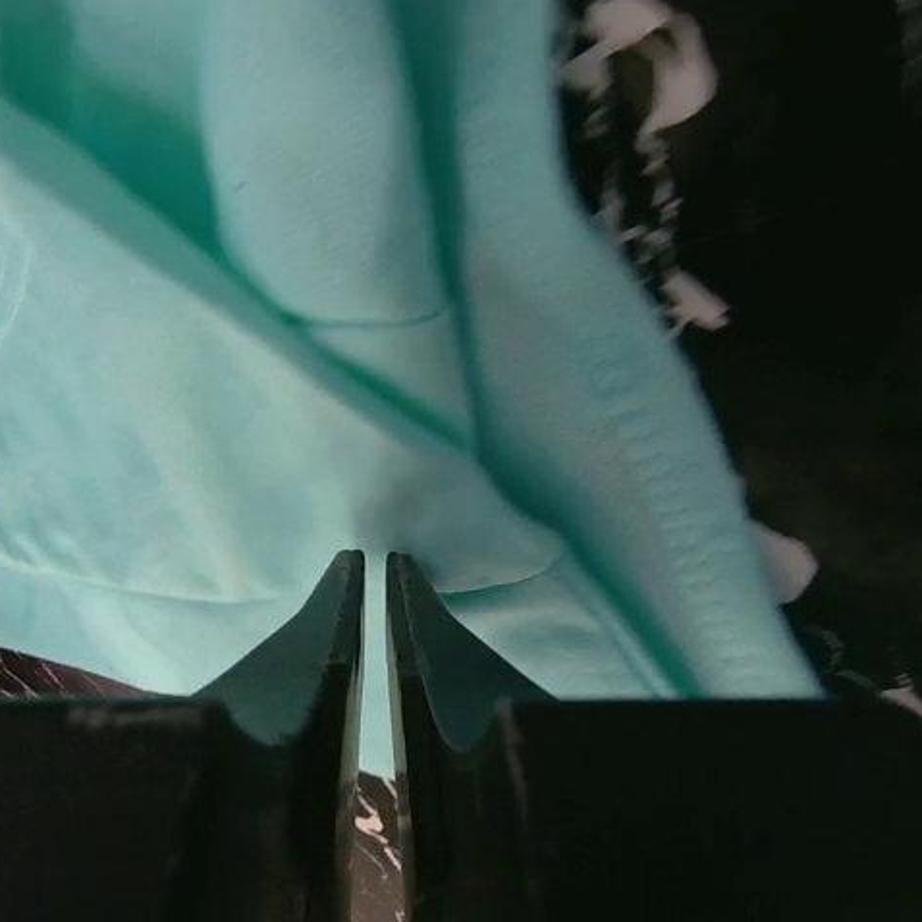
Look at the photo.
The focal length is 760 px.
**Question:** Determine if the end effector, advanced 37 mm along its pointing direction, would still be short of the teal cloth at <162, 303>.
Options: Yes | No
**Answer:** No

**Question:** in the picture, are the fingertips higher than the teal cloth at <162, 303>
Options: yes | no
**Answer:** no

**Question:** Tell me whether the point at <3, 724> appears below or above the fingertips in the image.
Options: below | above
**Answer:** below

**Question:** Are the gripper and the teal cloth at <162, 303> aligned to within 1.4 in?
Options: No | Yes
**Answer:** No

